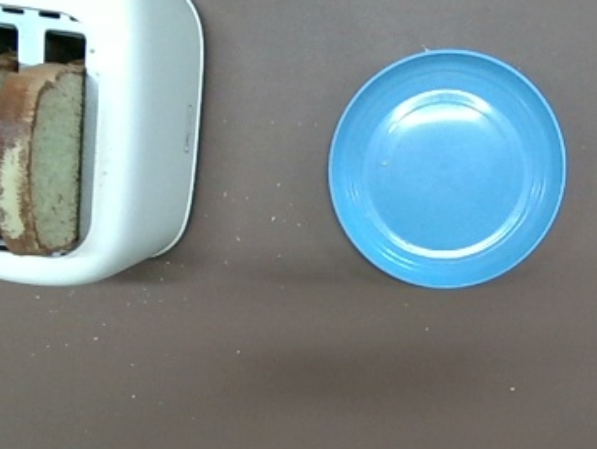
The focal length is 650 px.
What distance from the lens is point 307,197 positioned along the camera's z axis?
0.571 metres

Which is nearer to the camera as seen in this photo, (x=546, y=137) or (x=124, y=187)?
(x=124, y=187)

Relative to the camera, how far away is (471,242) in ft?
1.816

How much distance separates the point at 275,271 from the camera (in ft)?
1.914

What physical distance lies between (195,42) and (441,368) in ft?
1.149

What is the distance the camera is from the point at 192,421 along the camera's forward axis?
61.1cm

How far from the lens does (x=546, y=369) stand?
569 millimetres

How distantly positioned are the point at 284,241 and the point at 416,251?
0.117 metres

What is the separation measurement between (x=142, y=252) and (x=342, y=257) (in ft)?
0.581

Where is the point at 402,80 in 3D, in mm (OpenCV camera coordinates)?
(87, -118, 537)

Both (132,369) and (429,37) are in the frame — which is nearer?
(429,37)

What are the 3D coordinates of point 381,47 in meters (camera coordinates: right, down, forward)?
(0.070, -0.148, 0.548)

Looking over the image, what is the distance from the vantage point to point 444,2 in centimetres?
53.8

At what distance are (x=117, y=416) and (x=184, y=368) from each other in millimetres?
81

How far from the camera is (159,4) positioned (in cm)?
45.1

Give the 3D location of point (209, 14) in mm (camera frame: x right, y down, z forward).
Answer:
(-73, -174, 560)

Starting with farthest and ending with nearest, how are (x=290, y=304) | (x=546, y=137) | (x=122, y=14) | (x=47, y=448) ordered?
1. (x=47, y=448)
2. (x=290, y=304)
3. (x=546, y=137)
4. (x=122, y=14)

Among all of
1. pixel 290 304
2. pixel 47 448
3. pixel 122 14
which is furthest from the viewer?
pixel 47 448

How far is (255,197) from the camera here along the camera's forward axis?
1.890ft

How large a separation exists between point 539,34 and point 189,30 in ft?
0.935

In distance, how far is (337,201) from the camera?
544mm

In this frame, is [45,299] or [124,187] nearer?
[124,187]

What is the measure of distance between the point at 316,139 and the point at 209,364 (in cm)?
22.8
